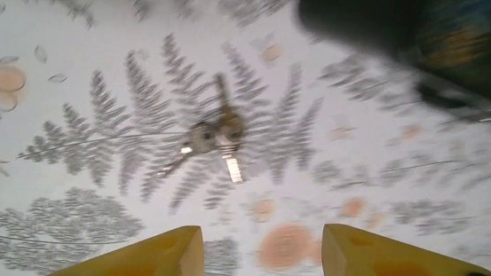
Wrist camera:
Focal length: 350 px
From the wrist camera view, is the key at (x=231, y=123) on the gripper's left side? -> Yes.
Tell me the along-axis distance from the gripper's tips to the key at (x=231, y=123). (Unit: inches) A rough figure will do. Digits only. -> 4
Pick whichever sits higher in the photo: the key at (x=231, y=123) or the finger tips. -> The key at (x=231, y=123).
